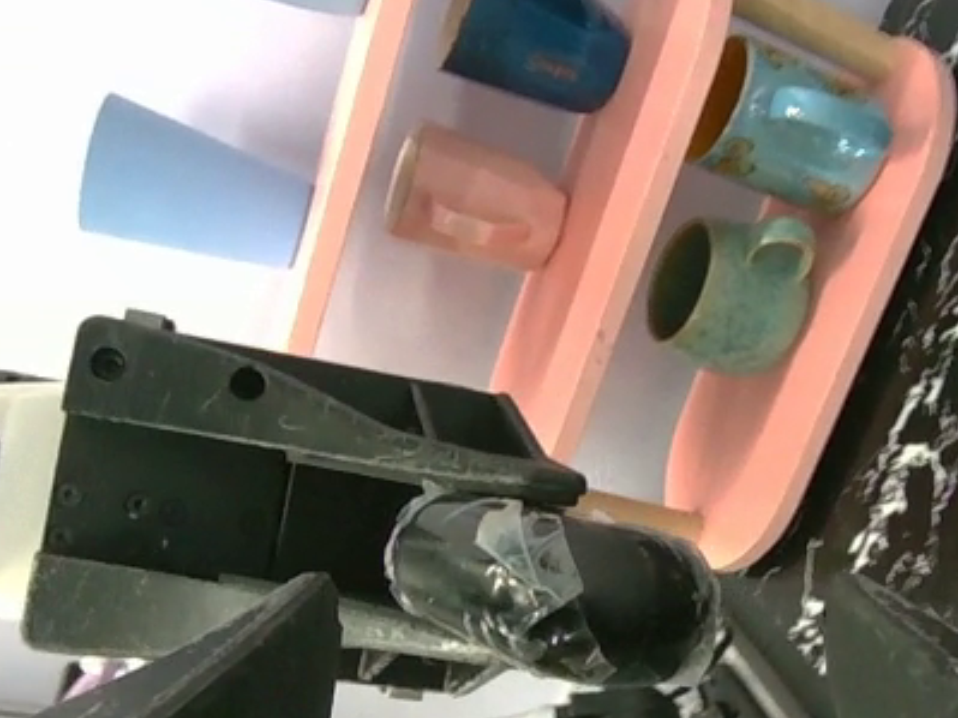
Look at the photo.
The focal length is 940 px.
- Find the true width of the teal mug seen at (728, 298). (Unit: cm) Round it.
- About 11 cm
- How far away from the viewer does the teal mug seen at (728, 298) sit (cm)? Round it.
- About 62 cm
